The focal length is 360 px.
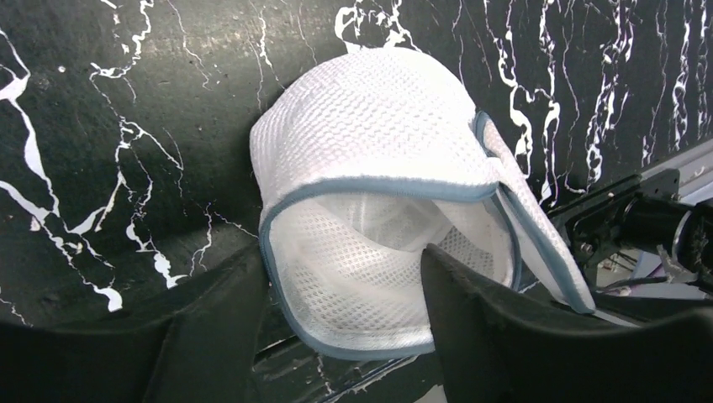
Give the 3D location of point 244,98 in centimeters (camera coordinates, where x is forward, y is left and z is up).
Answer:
(22.3, 6.5, 6.6)

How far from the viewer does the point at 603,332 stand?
1.72 inches

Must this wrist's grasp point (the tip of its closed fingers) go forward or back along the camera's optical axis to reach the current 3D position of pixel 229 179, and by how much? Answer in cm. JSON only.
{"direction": "forward", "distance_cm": 8.0}

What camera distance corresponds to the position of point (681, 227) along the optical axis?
35.9 centimetres

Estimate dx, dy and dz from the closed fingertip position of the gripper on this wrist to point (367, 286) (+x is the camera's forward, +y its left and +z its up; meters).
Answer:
(0.022, -0.010, -0.021)

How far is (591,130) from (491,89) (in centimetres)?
14.9

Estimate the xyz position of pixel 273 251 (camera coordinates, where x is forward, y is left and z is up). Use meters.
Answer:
(0.136, 0.029, -0.017)

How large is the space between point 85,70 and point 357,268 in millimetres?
174

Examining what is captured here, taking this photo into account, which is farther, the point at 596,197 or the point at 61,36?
the point at 596,197

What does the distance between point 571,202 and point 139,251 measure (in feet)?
1.314

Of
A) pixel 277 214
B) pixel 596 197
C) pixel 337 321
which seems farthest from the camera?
pixel 596 197

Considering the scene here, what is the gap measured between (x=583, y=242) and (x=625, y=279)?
13.1 cm

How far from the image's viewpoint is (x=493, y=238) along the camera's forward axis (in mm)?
183

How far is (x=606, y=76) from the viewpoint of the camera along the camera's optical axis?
1.191 ft

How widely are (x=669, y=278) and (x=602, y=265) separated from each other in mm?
66

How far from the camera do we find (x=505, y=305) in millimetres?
82

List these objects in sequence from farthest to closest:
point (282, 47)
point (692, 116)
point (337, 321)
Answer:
point (692, 116), point (282, 47), point (337, 321)

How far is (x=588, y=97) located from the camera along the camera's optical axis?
35.8 centimetres

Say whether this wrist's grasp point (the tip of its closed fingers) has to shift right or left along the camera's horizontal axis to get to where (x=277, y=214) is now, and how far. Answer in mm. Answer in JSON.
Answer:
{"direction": "left", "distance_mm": 23}

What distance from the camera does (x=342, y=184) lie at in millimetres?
119

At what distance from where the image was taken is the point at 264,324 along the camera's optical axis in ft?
0.861

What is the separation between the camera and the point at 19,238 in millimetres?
191

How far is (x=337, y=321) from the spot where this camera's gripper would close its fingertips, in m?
0.033

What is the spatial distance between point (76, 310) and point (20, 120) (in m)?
0.108

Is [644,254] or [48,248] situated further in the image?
[644,254]

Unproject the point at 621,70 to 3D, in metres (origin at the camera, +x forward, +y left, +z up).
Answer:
(0.371, -0.281, 0.139)

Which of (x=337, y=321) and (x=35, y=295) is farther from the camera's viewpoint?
(x=35, y=295)
